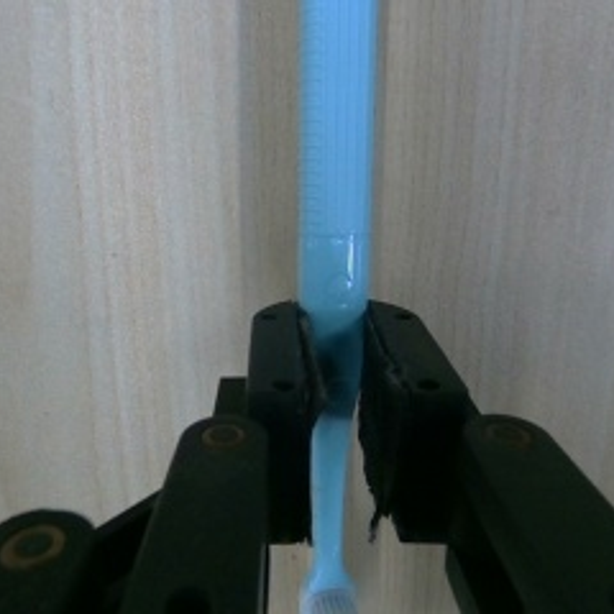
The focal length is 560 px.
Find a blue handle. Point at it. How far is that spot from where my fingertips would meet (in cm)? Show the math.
Where the fingertips would meet: pixel (334, 344), depth ≈ 11.4 cm
Blue handle: pixel (338, 154), depth ≈ 8.6 cm
Forward = object depth - fingertip depth = 8.6 - 11.4 = -2.8 cm
Right of the fingertips ≈ -0.2 cm
Down from the fingertips ≈ -3.1 cm
Total distance = √(forward² + right² + down²) = √((-2.8)² + (-0.2)² + (-3.1)²) = 4.2 cm
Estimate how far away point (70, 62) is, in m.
0.107
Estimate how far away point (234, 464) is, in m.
0.063
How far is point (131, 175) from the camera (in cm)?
11.4
